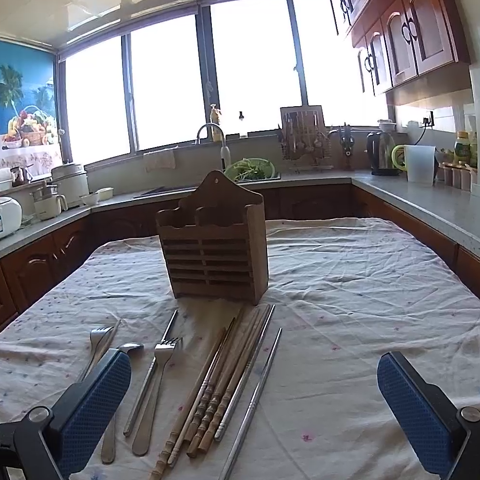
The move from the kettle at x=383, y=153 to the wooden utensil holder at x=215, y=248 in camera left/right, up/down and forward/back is 707 mm left, 544 mm down and 909 mm back.
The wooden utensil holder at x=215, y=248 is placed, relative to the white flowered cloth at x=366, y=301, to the left in this shot.
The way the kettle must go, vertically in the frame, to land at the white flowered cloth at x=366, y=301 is down.
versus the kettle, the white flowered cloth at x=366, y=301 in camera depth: closer
